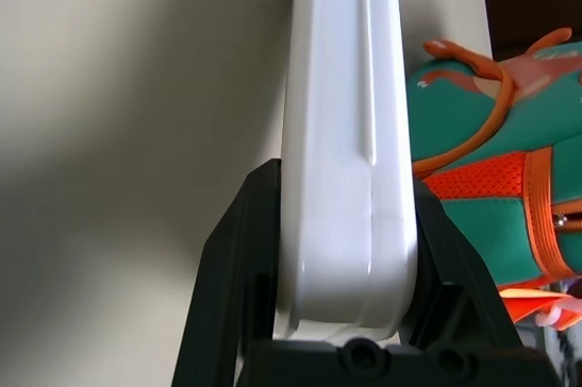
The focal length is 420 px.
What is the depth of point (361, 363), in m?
0.06
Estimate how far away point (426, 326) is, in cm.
8.7
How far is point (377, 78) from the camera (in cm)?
10.5
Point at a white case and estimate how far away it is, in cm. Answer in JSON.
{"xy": [349, 224], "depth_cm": 8.9}
